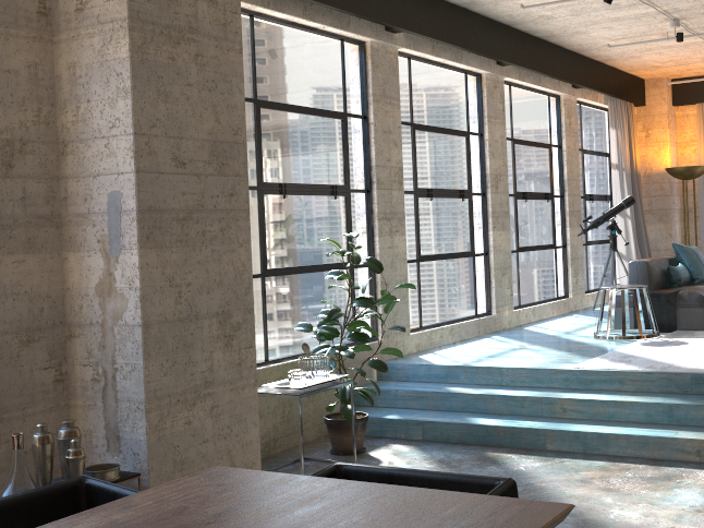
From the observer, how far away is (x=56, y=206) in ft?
17.7

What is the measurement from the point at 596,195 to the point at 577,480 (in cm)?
781

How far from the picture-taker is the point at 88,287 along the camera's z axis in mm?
5349

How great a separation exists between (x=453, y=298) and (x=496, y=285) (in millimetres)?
842

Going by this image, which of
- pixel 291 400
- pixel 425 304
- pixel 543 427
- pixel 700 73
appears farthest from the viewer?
pixel 700 73

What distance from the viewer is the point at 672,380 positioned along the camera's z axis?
6718mm

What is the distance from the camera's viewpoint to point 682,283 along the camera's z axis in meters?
9.90

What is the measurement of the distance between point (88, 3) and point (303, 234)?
8.74ft

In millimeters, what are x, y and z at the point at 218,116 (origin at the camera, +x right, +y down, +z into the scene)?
(-773, -860, 5660)

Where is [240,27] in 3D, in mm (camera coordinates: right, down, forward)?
(-670, -1421, 5835)

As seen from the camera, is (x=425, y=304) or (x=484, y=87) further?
(x=484, y=87)

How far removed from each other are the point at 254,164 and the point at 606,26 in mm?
5124

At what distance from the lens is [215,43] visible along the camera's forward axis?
5646 millimetres

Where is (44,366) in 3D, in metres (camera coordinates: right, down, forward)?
(-1.65, 0.54, 5.33)

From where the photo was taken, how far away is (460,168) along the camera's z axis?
31.5 ft

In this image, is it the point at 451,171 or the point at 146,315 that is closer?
the point at 146,315

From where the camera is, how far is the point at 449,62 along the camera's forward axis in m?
9.28

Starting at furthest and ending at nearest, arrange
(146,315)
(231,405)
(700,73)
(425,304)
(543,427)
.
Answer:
(700,73) → (425,304) → (543,427) → (231,405) → (146,315)

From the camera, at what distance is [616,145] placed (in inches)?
516

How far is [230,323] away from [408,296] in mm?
3088

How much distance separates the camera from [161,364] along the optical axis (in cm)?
525

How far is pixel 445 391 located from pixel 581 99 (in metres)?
6.29
